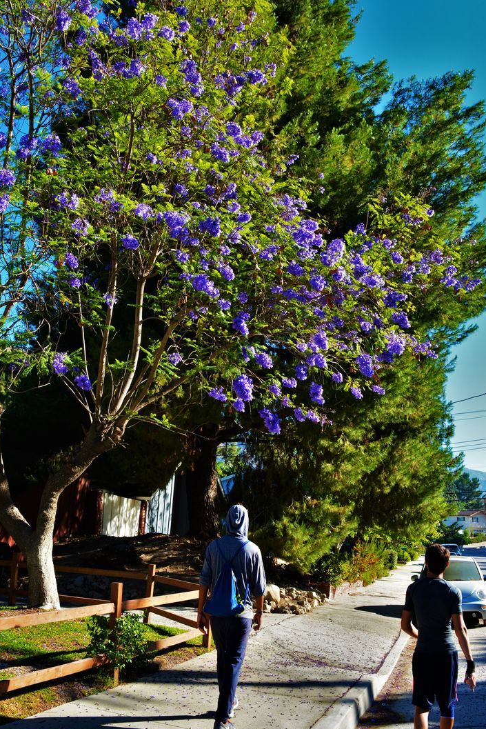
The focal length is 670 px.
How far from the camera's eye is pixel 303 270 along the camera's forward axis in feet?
28.4

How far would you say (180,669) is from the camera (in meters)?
7.40

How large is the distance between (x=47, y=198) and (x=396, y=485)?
1137 cm

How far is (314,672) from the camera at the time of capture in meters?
7.95

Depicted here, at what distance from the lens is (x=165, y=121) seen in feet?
28.4

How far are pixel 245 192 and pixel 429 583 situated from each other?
17.1 feet

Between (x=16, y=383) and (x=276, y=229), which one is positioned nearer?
(x=276, y=229)

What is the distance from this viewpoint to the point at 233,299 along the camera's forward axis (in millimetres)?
9216

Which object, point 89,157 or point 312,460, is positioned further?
point 312,460

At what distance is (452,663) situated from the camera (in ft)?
16.7

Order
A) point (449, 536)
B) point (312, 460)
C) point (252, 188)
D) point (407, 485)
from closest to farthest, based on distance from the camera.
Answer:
1. point (252, 188)
2. point (312, 460)
3. point (407, 485)
4. point (449, 536)

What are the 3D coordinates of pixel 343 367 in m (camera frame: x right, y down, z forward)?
(1.83, 0.04, 12.22)

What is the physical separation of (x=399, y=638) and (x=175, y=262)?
7349 millimetres

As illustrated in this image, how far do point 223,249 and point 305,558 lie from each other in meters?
7.37

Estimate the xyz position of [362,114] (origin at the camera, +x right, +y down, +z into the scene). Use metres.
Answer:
(2.85, -5.95, 15.80)

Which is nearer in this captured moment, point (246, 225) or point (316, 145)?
point (246, 225)

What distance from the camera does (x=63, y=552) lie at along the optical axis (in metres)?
14.4

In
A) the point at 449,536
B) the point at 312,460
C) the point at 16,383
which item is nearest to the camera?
the point at 16,383

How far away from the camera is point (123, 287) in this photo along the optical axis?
13107 mm

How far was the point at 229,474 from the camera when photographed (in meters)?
25.8

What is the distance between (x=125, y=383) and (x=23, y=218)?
2.65 metres

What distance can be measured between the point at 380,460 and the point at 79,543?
7.05 m

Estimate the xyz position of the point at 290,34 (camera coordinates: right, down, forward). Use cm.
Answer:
(101, -702, 1408)
